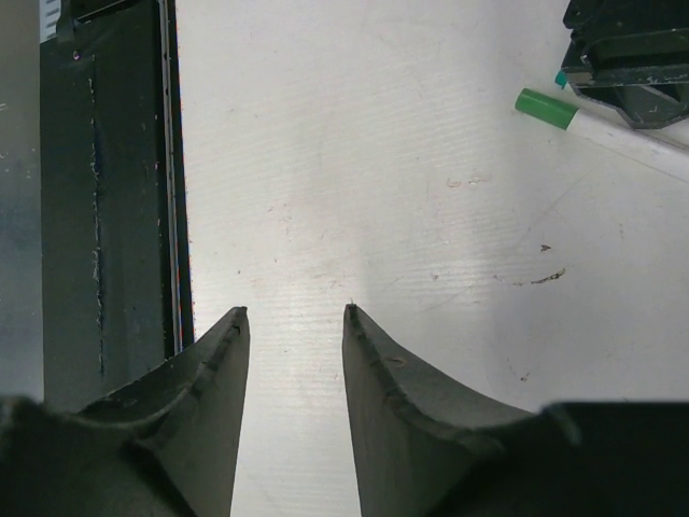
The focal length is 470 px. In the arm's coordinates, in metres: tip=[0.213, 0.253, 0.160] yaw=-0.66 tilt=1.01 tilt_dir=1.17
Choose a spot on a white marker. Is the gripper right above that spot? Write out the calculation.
White marker: at (673, 161)
Going straight down, the gripper lands at: (391, 308)
Offset right in the image ~ 0.143 m
Offset up in the image ~ 0.072 m
Image right, in the arm's axes = (cos(yaw), sin(yaw)) = (cos(-0.66), sin(-0.66)) = (0.790, -0.613)
Image up, in the arm's axes = (-sin(yaw), cos(yaw)) = (0.613, 0.790)
Move = offset right * image right + offset up * image up = 0.143 * (0.790, -0.613) + 0.072 * (0.613, 0.790) = (0.157, -0.031) m
Goal = tip + move = (0.213, 0.253) + (0.157, -0.031) = (0.370, 0.222) m
Length of the move = sqrt(0.157**2 + (-0.031)**2) = 0.160 m
Lined up (within 0.02 m)? 0.160 >= 0.02, so no
